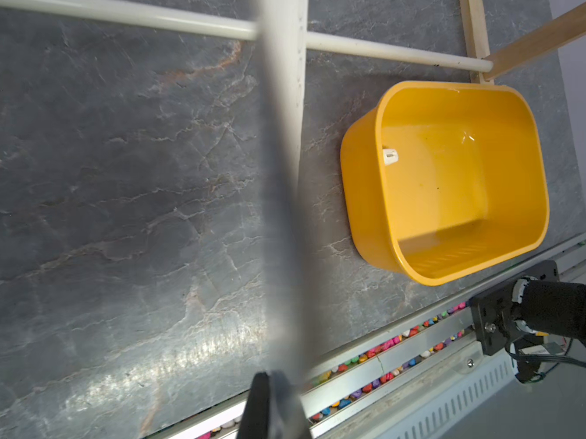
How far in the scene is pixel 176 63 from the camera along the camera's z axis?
0.230m

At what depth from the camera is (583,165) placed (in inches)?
23.39

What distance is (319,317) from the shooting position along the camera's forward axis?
27.7 centimetres

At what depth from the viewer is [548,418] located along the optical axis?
45.2 cm

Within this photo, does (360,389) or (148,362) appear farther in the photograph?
(360,389)

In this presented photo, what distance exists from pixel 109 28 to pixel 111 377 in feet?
0.777

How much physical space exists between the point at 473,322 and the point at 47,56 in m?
0.498

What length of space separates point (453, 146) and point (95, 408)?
0.439 meters

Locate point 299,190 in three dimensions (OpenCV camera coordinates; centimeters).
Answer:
(0.5, -2.5, 27.6)

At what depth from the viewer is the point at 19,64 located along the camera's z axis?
0.180 metres

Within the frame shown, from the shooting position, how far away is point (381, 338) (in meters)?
0.319

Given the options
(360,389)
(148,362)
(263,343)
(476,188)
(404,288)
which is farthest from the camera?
(476,188)

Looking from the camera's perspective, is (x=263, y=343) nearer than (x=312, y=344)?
Yes

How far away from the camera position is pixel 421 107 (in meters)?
0.317

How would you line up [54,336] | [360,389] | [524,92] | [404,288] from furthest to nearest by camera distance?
[524,92] > [404,288] > [360,389] > [54,336]

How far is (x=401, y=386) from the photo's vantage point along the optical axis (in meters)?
0.327

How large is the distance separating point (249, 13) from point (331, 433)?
0.368 m

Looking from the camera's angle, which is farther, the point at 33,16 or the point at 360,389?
the point at 360,389

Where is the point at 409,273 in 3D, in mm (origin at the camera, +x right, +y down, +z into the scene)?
(91, 40, 244)

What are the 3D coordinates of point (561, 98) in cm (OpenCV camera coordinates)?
(45.3, -19.3, 54.9)

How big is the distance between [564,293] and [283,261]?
34.4cm

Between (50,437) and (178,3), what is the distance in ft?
1.014

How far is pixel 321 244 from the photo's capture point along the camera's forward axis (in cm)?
28.3
